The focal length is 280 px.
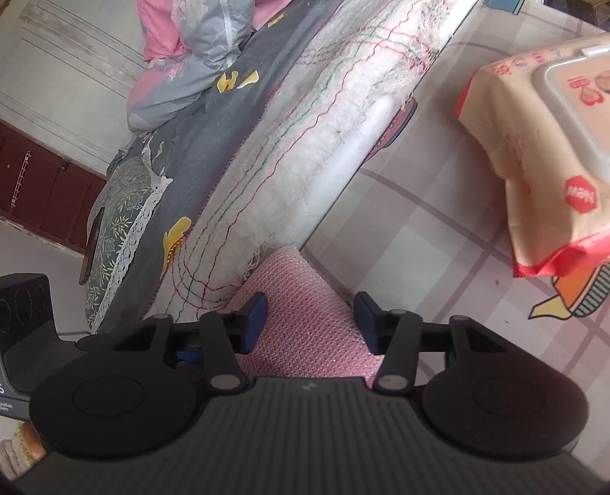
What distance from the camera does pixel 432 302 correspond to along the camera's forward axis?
0.549 feet

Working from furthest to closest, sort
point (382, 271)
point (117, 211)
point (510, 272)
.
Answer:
point (117, 211) → point (382, 271) → point (510, 272)

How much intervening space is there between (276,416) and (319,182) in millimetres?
158

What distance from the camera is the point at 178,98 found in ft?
2.106

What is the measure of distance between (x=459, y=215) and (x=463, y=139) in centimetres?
5.3

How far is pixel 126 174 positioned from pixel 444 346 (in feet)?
2.343

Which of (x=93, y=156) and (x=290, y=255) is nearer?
(x=290, y=255)

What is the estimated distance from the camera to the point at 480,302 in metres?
0.150

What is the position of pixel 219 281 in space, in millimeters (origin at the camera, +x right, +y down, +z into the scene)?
(-62, 30, 187)

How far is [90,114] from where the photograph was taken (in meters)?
1.931

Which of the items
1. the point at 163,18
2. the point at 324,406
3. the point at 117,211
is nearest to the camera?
the point at 324,406

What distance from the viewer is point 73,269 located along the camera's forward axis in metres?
2.302

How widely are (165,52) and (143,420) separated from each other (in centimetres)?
119.7

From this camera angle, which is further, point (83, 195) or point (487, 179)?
point (83, 195)

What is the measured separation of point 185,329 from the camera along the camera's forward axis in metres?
0.082

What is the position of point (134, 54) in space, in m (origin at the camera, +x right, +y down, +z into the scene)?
(-1.666, -1.722, 1.886)

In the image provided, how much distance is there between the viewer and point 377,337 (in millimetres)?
96

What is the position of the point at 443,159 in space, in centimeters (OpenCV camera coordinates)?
(8.9, -5.2, 17.3)

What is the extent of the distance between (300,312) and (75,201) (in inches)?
127.46

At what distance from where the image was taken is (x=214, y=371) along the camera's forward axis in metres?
0.061

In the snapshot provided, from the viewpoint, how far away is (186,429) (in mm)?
42

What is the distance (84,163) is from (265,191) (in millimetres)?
3047

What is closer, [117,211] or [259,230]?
[259,230]
